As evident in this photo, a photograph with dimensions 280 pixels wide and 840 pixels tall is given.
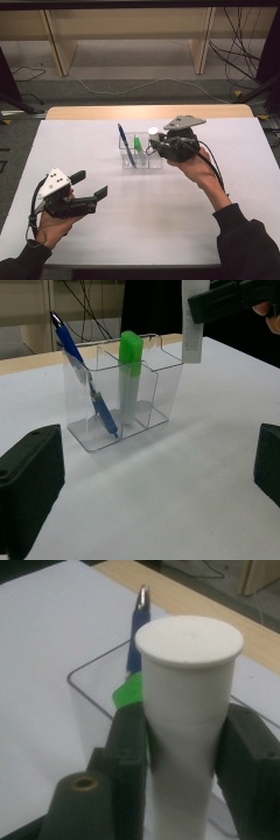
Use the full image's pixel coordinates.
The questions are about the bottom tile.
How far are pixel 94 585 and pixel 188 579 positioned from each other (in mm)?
1500

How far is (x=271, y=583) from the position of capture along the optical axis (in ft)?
6.048

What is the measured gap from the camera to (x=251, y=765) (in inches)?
2.82

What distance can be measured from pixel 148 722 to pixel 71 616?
1.172ft

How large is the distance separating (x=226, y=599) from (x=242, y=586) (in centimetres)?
9.8

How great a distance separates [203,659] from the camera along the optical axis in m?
0.069

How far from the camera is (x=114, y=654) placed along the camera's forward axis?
21.6cm

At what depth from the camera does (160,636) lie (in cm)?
7.8

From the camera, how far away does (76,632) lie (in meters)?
0.394

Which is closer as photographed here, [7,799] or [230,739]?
[230,739]

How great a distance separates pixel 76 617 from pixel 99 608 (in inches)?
1.35

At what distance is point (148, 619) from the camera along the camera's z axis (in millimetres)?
210

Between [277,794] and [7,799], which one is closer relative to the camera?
[277,794]

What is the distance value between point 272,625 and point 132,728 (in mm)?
1672

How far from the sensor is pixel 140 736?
0.260 feet

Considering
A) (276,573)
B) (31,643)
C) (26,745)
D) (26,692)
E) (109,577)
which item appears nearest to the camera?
(26,745)

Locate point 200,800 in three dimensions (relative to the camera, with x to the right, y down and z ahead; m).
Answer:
(0.018, 0.029, 0.096)

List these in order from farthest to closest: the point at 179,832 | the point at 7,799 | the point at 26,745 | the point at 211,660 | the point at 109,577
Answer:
the point at 109,577
the point at 26,745
the point at 7,799
the point at 179,832
the point at 211,660

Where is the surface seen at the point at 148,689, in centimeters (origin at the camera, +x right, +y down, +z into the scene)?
(0.2, -0.2, 8.1)

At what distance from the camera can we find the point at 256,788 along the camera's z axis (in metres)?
0.071

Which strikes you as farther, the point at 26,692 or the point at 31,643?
the point at 31,643

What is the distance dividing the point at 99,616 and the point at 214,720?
0.360 metres

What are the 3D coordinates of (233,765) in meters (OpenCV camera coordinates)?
(0.023, 0.016, 0.083)
